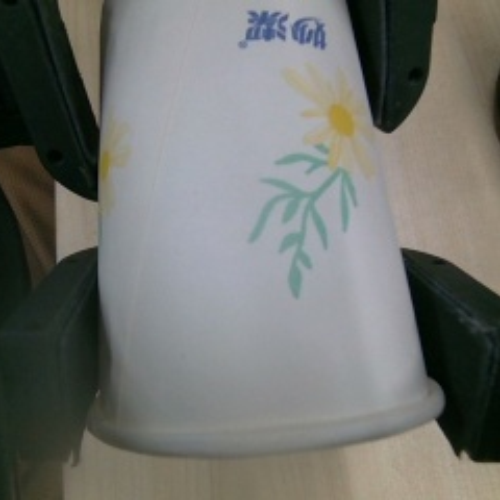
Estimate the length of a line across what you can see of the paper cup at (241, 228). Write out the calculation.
True size ≈ 4.3 cm
Endpoints: (101, 228), (392, 228)
Size in pixels = 392 - 101 = 291 px
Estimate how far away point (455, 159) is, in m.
0.182
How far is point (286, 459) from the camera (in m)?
0.163
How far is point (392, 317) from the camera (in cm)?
6.1
